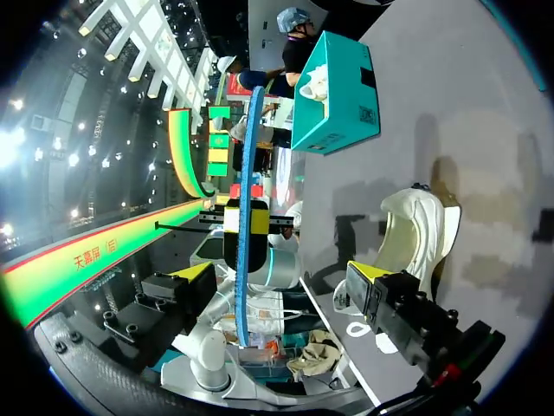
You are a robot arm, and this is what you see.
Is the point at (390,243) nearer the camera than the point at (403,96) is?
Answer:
yes
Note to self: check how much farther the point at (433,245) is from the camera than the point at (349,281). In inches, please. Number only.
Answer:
2.5
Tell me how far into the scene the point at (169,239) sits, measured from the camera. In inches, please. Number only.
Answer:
257.3
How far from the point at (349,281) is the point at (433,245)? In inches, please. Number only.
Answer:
6.4
